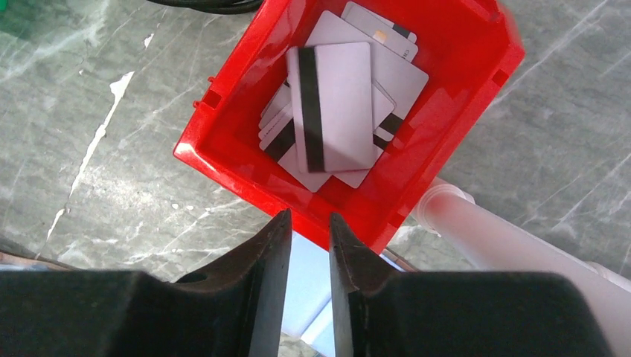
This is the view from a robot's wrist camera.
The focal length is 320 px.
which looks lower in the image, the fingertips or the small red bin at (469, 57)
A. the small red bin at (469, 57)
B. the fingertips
B. the fingertips

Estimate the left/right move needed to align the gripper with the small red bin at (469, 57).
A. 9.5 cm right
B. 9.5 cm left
A. 9.5 cm right

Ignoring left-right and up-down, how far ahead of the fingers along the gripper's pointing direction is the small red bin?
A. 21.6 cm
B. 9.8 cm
B. 9.8 cm

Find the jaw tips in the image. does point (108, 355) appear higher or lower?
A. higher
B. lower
B. lower

